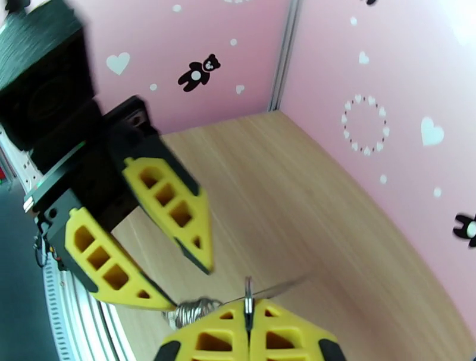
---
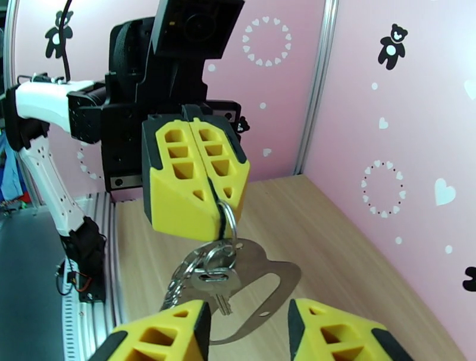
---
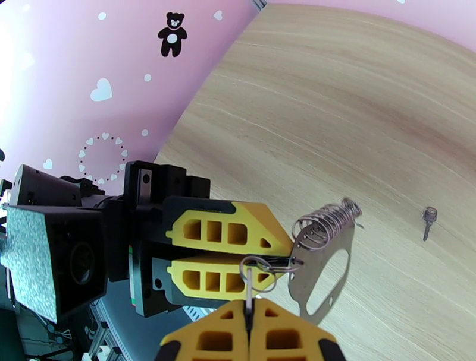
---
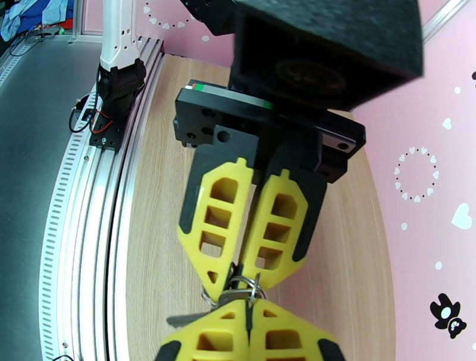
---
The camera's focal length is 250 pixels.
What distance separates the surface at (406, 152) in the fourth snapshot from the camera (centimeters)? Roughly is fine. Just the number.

66

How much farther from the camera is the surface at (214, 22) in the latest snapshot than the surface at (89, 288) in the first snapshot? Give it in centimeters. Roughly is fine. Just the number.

7

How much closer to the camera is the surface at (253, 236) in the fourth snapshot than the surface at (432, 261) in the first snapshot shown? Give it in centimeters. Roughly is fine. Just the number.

40

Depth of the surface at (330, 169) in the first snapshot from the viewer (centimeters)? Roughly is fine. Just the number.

72

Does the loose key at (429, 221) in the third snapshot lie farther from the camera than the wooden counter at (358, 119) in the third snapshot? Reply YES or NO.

NO

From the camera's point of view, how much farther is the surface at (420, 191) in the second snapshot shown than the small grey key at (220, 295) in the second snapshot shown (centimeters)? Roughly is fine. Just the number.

42

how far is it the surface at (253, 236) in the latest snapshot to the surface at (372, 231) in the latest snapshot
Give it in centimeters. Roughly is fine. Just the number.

67

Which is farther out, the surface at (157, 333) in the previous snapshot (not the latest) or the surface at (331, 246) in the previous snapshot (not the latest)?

surface at (157, 333) in the previous snapshot (not the latest)

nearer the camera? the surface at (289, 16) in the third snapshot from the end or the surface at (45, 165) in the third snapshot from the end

surface at (45, 165) in the third snapshot from the end

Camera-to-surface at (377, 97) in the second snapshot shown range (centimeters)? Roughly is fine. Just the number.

63

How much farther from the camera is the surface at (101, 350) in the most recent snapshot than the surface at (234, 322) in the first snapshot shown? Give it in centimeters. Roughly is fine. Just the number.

21

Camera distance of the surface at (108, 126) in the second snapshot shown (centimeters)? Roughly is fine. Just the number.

13

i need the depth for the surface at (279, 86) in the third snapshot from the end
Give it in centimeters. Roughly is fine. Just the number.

83

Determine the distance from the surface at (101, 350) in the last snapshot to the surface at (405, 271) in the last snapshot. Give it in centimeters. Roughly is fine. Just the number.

77

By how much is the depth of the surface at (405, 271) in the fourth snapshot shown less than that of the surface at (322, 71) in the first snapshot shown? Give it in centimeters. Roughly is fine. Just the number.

12

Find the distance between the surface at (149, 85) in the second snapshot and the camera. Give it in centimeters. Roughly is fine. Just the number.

15

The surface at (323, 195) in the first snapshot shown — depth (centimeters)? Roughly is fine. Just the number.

64

